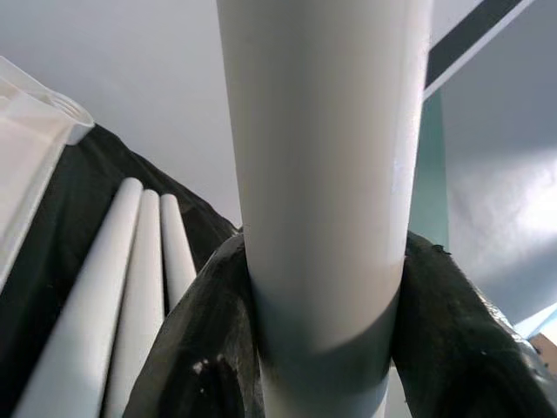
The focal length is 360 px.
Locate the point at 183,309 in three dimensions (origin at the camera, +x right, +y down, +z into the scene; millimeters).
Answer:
(-19, 19, 66)

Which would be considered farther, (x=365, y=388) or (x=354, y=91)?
(x=365, y=388)

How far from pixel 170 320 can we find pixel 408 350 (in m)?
0.046

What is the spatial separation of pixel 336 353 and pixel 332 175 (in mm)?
35

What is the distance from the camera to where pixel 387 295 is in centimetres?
6.5

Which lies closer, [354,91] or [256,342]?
[354,91]

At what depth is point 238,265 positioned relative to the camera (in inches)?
2.87

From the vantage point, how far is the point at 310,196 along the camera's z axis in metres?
0.056

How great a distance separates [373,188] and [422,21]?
0.027m

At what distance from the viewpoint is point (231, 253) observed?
7.6 centimetres

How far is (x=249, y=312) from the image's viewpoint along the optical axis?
0.068 m

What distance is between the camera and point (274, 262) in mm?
63

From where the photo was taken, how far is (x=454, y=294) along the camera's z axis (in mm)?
61

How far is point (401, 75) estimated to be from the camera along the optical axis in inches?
2.14

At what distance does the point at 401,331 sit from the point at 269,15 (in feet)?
0.203

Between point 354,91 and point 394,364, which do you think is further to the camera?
point 394,364

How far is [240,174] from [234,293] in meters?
0.022

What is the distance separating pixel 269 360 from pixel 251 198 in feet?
0.122

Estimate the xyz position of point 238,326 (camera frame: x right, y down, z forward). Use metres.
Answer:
(-0.008, 0.021, 0.063)

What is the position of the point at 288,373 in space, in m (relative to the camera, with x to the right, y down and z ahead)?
(0.001, 0.035, 0.074)

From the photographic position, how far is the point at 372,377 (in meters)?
0.074
